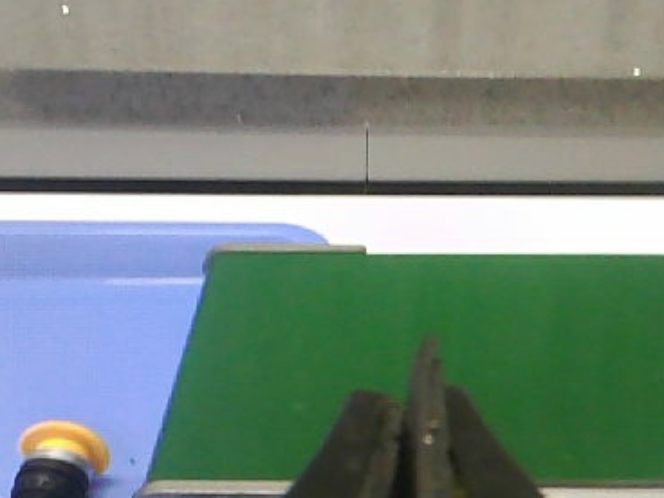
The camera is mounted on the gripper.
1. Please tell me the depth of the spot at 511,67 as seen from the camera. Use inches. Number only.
22.6
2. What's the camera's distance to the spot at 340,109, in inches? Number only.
23.0
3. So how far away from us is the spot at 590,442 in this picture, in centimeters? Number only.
33.5
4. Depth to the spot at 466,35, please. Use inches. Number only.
24.6
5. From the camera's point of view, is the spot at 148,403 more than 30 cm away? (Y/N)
Y
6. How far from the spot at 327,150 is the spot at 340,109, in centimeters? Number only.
3.3
